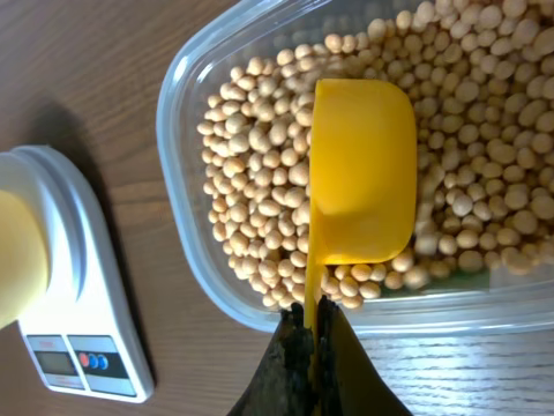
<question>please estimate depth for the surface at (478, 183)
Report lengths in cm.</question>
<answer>12 cm</answer>
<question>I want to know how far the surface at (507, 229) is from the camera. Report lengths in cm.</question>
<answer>11 cm</answer>
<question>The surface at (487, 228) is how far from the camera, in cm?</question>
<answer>12 cm</answer>
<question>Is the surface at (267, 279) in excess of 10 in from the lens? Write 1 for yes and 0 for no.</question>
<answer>0</answer>
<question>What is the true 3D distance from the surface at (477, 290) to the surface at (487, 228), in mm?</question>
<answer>24 mm</answer>
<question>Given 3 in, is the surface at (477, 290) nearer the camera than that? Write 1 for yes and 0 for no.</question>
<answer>0</answer>
